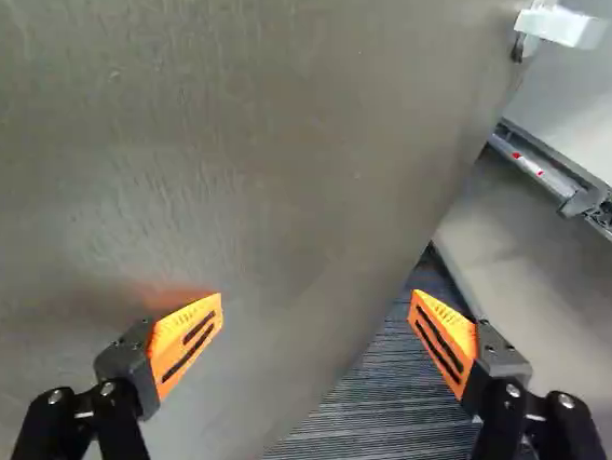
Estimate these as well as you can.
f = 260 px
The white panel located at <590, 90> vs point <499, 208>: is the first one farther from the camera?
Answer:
Nope
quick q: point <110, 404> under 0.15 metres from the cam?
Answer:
Yep
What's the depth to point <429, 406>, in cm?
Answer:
Roughly 88.2 centimetres from the viewpoint.
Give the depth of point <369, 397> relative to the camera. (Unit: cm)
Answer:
88.0 centimetres or so.
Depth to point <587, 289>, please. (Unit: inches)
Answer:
Looks like 29.5 inches.
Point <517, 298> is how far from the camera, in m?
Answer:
0.972 metres or so.
